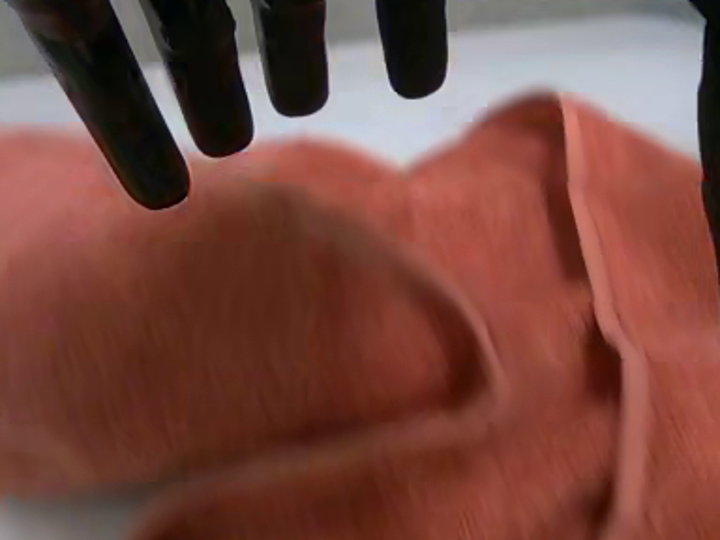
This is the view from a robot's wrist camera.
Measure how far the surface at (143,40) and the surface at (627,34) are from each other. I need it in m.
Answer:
roughly 0.546 meters
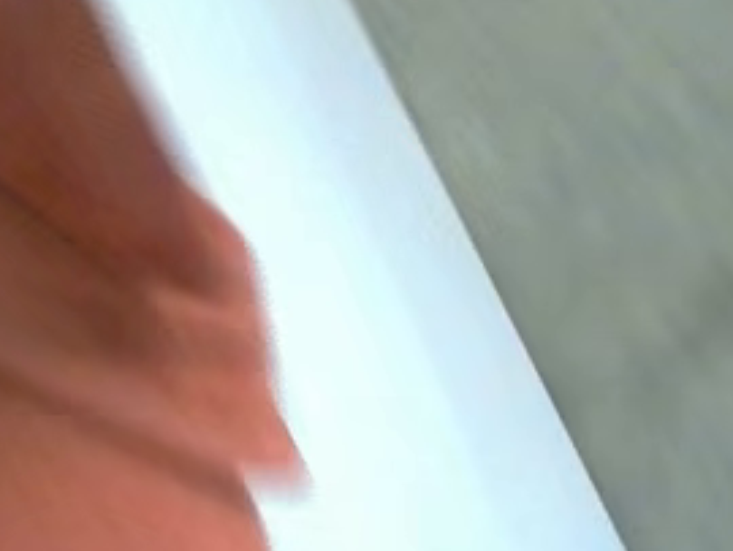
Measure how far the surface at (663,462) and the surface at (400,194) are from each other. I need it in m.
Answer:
roughly 0.201 meters
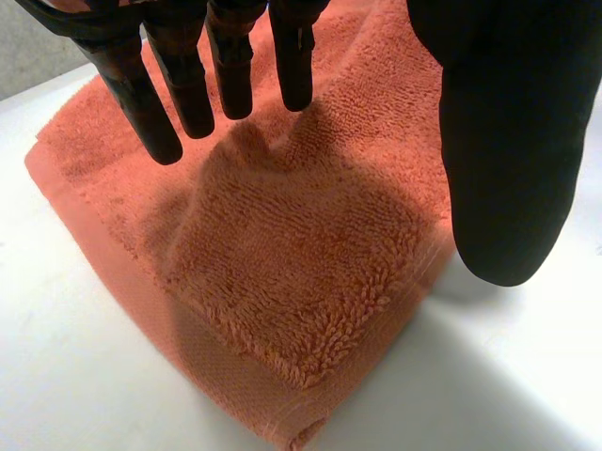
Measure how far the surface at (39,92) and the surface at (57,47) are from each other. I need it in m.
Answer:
roughly 0.097 meters
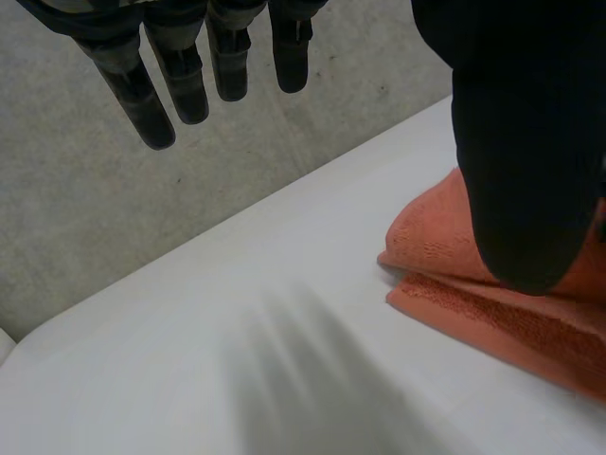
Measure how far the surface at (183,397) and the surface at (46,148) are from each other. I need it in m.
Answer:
roughly 0.460 meters
